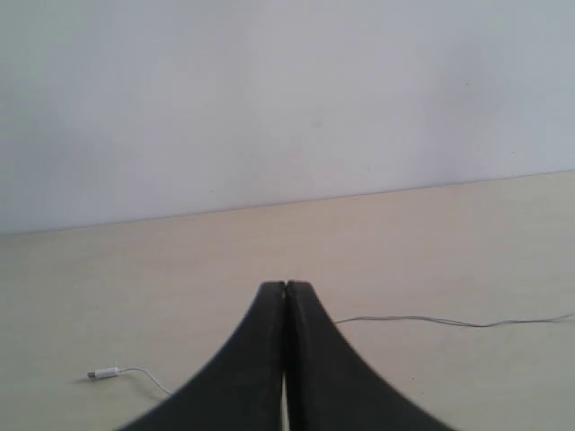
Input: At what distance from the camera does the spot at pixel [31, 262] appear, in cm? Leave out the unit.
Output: 59.6
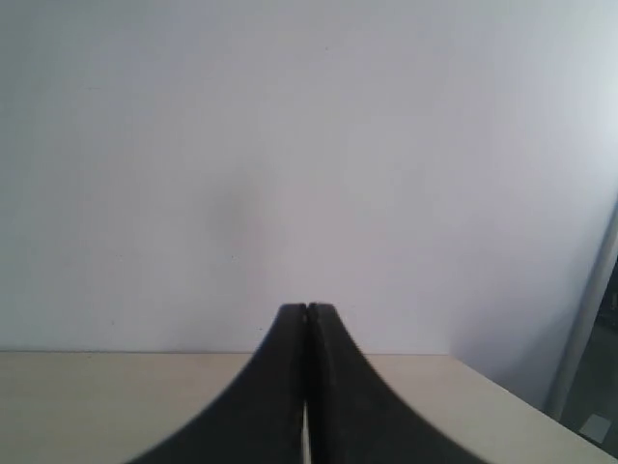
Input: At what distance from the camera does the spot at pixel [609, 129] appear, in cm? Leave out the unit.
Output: 114.3
